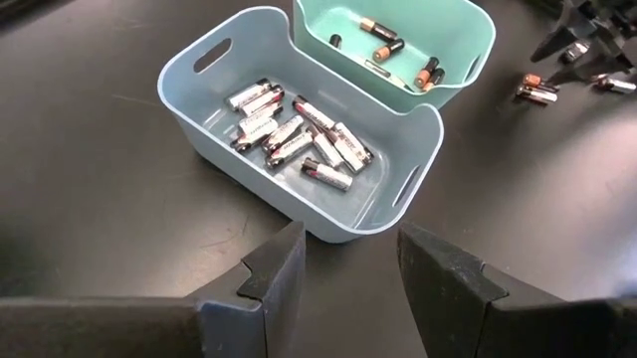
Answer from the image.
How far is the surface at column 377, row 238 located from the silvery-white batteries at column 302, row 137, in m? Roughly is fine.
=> 0.12
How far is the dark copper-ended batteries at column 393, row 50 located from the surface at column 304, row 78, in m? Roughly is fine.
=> 0.14
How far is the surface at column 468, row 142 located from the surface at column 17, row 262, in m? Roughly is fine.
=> 0.44
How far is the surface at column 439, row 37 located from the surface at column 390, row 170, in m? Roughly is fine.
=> 0.20
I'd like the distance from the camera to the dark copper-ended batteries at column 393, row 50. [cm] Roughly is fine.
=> 40
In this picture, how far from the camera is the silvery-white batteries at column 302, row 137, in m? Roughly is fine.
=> 0.32
